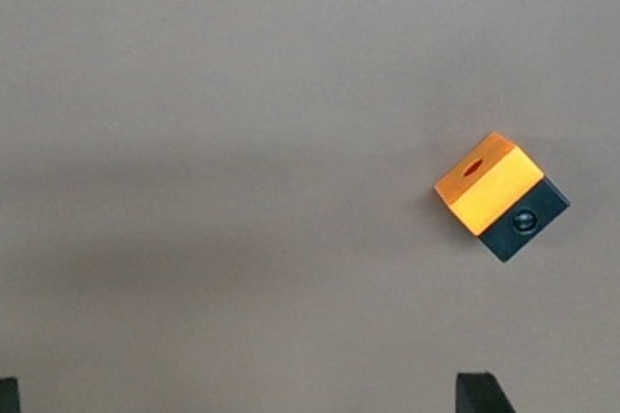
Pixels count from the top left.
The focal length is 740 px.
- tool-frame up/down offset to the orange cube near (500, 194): Down by 5 centimeters
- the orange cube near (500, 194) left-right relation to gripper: Right
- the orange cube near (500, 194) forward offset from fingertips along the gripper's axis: 41 centimeters
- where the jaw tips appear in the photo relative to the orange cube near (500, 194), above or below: Below
